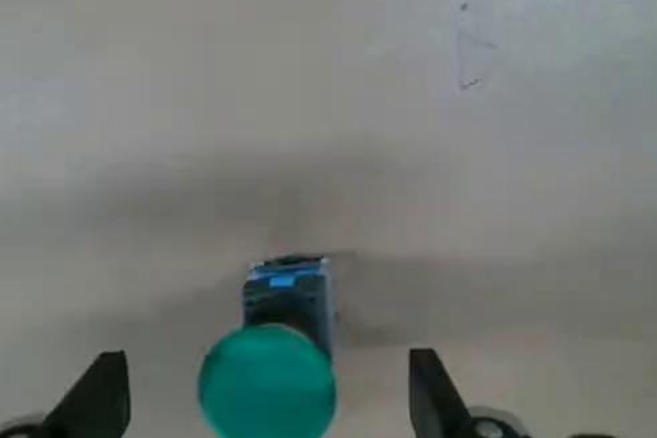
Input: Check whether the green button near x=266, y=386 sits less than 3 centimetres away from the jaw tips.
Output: yes
